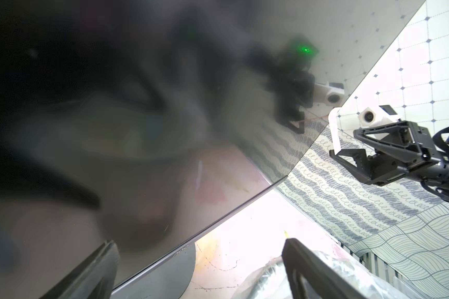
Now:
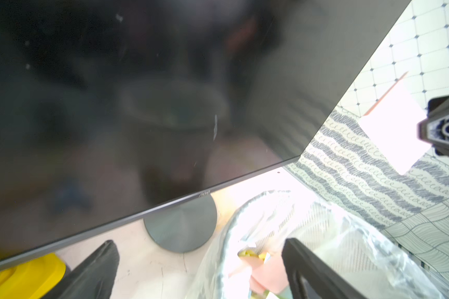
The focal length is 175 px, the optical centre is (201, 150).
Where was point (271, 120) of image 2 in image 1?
[270, 149]
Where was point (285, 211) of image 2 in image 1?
hidden
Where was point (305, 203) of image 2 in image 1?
hidden
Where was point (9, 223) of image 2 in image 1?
out of view
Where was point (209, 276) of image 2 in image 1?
out of view
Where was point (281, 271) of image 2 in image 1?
out of view
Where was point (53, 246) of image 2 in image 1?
out of view
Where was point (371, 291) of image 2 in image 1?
out of view
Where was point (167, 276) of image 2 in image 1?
out of view
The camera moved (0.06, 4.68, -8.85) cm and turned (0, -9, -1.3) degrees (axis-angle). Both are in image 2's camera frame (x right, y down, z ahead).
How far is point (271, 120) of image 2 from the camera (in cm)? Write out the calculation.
Match in image 1: (270, 149)
Lens distortion: small
Without the rotation = (270, 149) rotated by (0, 9, 1.3) degrees = (304, 151)
Shift in x = 304 - 271 = 33 px
Pixels from centre = 304 - 201 = 103 px
Depth = (focal length · move right - pixels from centre · move ahead) / shift = (175 · 0.06 - 103 · (-8.85)) / 33 = (10.5 - (-911.55)) / 33 = 922.05 / 33 = 27.9 cm
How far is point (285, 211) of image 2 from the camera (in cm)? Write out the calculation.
Match in image 1: hidden, so can't triangulate
Estimated depth ≈ 25.1 cm
